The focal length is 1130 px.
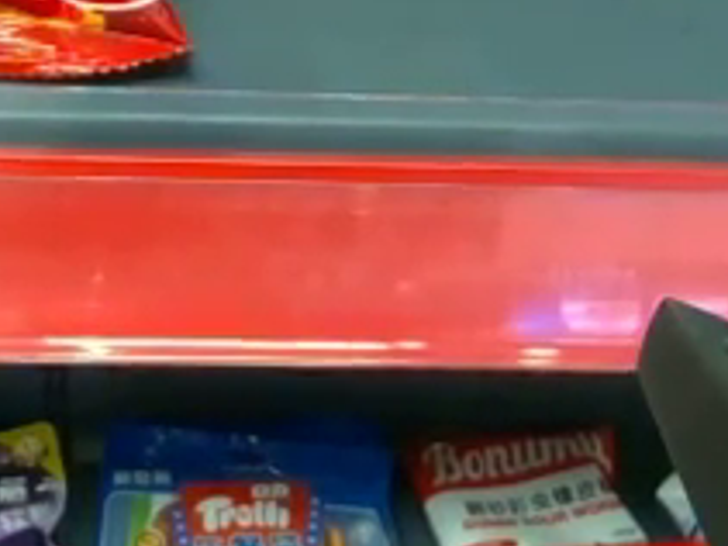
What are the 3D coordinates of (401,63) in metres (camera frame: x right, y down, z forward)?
(0.007, -0.043, 0.248)

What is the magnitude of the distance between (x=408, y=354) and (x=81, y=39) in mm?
89

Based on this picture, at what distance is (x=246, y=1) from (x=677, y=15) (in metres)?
0.097

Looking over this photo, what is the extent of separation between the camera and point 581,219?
23.1 cm

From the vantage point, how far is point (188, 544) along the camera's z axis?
593 mm

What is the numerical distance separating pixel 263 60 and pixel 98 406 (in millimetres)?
465

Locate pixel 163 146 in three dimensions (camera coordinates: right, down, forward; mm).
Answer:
(-38, -24, 211)

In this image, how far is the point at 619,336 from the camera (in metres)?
0.239

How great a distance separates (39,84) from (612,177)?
11.1 cm

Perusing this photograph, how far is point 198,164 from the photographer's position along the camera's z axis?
21.3 centimetres

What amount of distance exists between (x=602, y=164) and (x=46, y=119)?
0.344 ft

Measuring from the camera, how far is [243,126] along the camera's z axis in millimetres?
214

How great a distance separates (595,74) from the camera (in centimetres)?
25.3

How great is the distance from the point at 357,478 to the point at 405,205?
1.499ft

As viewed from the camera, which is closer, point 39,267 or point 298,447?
point 39,267

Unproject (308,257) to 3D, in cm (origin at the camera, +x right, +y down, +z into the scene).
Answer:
(-1.1, -0.3, 22.2)

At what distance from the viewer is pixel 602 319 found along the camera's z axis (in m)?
0.238

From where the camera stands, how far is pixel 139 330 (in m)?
0.219

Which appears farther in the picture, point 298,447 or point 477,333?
point 298,447

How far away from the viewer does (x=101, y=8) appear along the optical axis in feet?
0.720

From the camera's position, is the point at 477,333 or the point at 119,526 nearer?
the point at 477,333
